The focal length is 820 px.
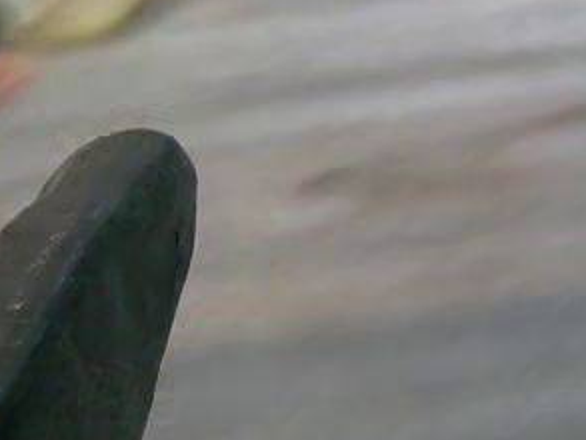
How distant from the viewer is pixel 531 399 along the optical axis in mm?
157

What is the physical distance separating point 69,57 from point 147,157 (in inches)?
9.29

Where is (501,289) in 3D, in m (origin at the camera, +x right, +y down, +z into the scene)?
(0.047, 0.016, 0.183)

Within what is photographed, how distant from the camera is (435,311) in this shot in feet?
0.59

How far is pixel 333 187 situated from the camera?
0.22m

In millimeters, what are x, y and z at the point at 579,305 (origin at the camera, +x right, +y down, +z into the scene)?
(63, 19, 175)

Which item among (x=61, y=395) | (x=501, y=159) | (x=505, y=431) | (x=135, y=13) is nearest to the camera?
(x=61, y=395)

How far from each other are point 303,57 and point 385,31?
35 millimetres

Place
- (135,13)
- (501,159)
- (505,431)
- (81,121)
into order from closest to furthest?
1. (505,431)
2. (501,159)
3. (81,121)
4. (135,13)

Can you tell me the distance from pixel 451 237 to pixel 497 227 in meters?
0.01

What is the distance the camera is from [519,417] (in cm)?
15.4

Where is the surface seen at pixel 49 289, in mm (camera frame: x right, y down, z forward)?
(-19, 5, 69)

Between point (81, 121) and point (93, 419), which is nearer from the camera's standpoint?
point (93, 419)

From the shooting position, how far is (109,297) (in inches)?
3.00

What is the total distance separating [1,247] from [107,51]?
25.0 cm

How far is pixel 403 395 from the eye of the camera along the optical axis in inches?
6.42

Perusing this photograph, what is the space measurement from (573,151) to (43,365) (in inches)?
7.36

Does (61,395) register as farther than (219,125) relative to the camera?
No

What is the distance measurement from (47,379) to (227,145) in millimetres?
186

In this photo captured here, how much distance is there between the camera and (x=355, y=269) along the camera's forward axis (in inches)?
7.68

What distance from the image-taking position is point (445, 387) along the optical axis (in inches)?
6.41

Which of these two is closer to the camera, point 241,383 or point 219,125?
point 241,383

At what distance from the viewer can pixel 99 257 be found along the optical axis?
7.5 cm
